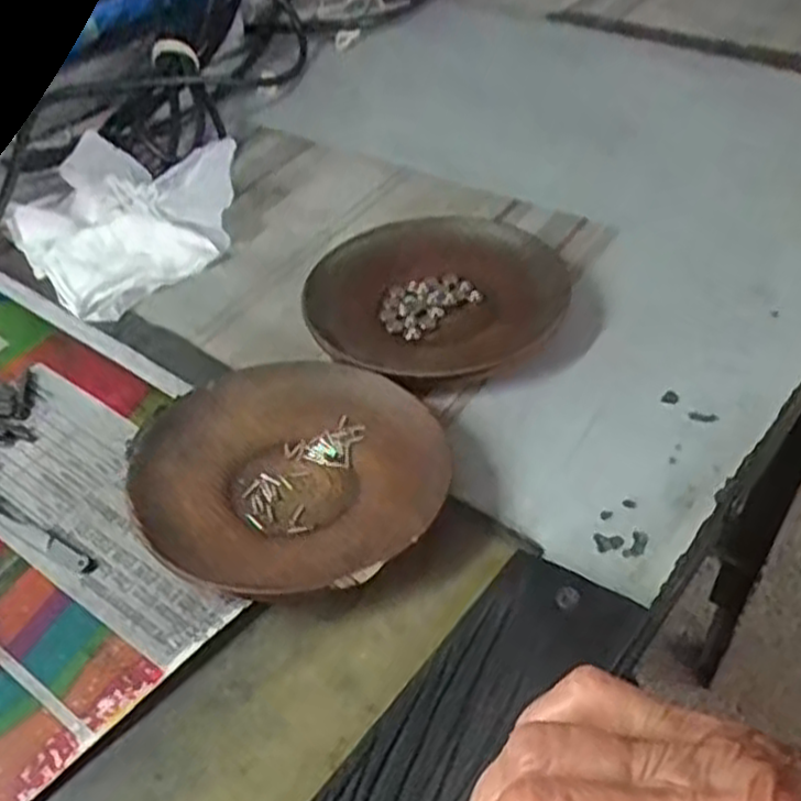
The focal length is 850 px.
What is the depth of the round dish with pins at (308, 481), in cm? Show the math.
Endpoints: (126, 479), (452, 479)
Physical size ≈ 12.2 cm
Size in pixels = 452 - 126 = 326 px
Depth = focal length · physical size / size in pixels = 850 · 12.2 / 326 = 31.8 cm
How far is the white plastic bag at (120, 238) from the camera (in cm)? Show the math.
Endpoints: (9, 235), (229, 235)
Physical size ≈ 11.5 cm
Size in pixels = 229 - 9 = 220 px
Depth = focal length · physical size / size in pixels = 850 · 11.5 / 220 = 44.4 cm
